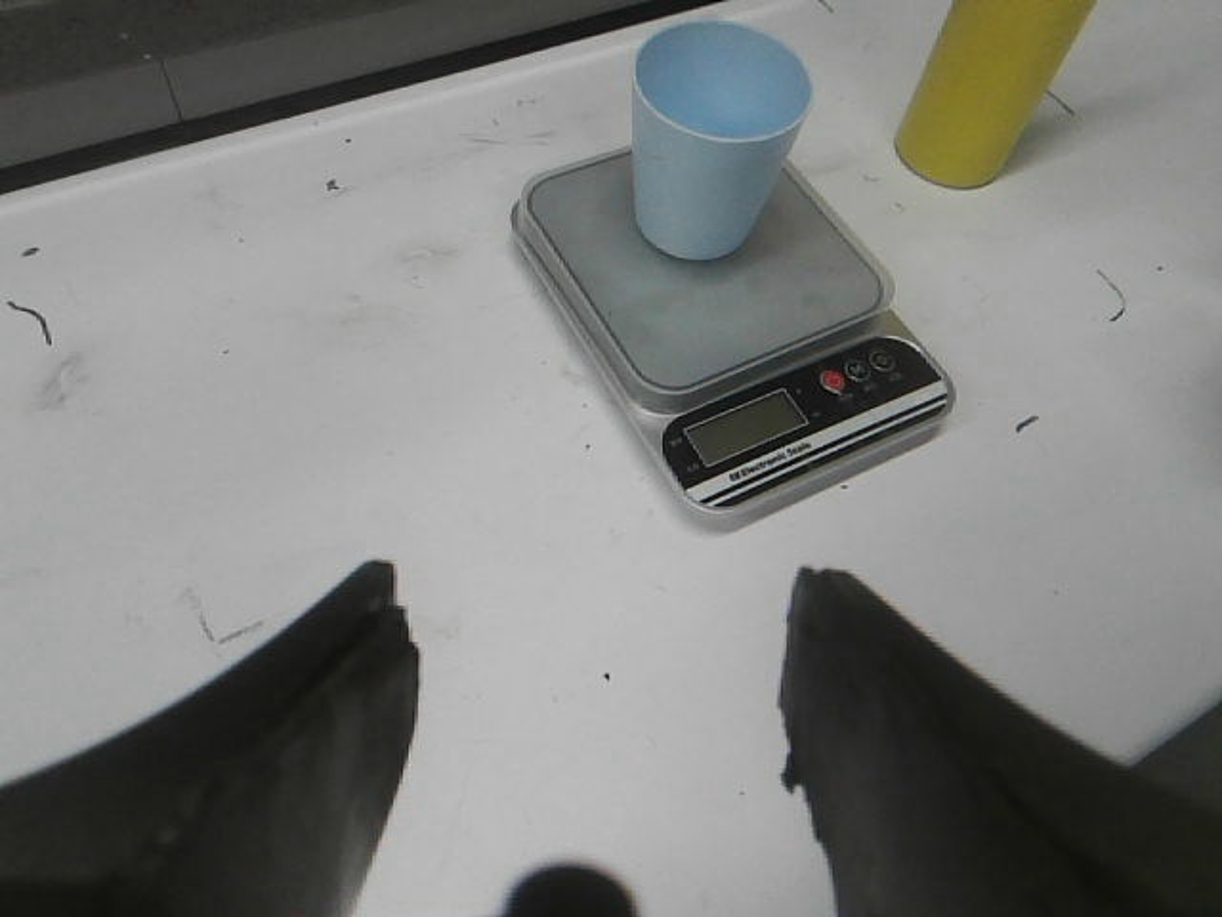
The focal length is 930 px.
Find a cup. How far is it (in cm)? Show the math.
Position in the image: (718, 86)
Opposite edges: (632, 140), (793, 140)
Size in pixels = 793 - 632 = 161 px
True size: about 6.7 cm
Distance from the camera = focal length * true size / size in pixels = 930 * 6.7 / 161 = 38.7 cm
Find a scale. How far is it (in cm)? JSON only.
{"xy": [766, 373], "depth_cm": 42.7}
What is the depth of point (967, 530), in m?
0.419
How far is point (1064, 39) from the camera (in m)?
0.463
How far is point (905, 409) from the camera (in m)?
0.427
